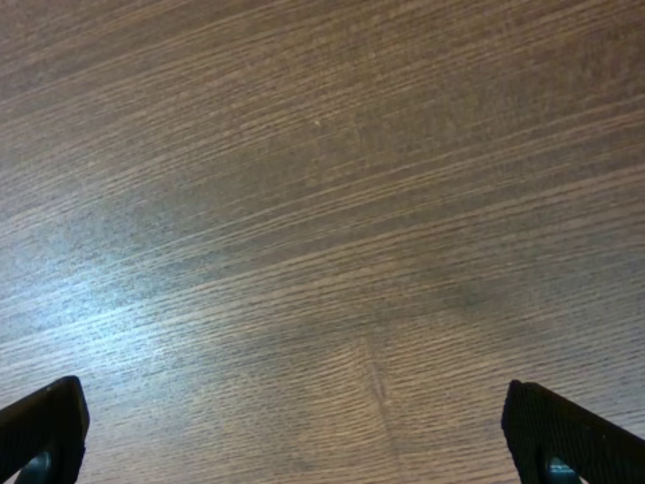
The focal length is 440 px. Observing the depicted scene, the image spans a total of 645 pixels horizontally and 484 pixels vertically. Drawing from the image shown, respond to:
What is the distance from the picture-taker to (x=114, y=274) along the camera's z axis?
22.6 cm

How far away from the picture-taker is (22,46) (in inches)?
9.36

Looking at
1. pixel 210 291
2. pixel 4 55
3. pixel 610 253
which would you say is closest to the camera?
pixel 610 253

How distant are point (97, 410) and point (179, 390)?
0.049 meters

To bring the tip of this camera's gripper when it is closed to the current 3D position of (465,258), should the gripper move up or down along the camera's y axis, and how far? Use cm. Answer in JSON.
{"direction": "up", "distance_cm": 2.7}

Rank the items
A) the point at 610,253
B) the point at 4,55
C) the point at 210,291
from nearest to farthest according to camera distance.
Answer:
the point at 610,253, the point at 210,291, the point at 4,55

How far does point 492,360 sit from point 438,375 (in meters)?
0.024

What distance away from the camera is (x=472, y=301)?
19.6cm

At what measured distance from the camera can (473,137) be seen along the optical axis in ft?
0.648

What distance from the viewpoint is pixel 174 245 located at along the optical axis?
0.220 meters

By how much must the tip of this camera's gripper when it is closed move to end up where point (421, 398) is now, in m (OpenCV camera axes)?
(0.048, 0.036, 0.104)

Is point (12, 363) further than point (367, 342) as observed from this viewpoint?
Yes

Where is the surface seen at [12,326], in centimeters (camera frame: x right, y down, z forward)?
(-17.3, 4.7, 23.5)

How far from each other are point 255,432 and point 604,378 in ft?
0.515

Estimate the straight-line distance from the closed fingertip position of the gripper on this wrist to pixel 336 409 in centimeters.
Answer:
11.9

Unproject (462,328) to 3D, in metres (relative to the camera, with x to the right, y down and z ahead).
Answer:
(0.062, 0.039, 0.197)

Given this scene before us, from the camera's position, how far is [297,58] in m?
0.212

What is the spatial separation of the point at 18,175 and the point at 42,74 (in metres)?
0.058

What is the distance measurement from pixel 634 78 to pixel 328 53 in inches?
5.23

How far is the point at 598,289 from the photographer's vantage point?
18.8cm

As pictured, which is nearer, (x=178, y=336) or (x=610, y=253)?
(x=610, y=253)

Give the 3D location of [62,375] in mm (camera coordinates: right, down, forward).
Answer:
(-141, 72, 229)

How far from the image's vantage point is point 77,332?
22.8cm

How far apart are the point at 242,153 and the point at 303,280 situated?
0.227 feet

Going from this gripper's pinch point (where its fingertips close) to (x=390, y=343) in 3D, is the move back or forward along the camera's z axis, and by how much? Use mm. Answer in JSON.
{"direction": "forward", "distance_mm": 107}

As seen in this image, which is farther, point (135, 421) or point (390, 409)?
point (135, 421)

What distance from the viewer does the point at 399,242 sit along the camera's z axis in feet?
0.662
